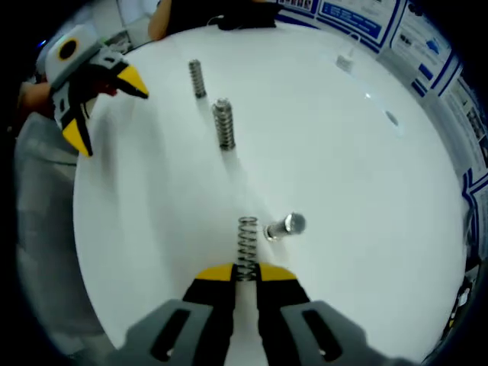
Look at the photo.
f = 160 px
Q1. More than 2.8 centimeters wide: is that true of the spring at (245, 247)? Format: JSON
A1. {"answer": false}

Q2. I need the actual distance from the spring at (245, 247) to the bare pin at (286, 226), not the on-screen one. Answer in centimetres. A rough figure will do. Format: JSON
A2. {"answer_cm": 6}

